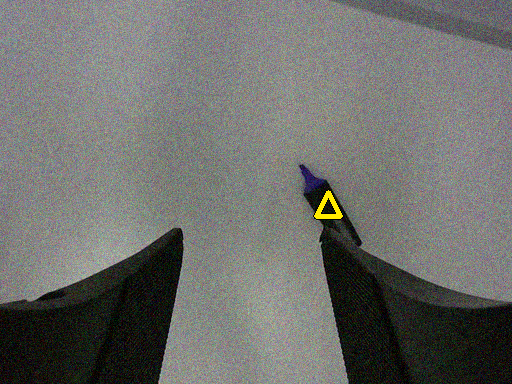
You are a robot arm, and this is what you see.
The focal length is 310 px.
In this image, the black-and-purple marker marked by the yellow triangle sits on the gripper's right.
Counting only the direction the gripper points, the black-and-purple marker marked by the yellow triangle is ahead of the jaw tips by 111 millimetres.
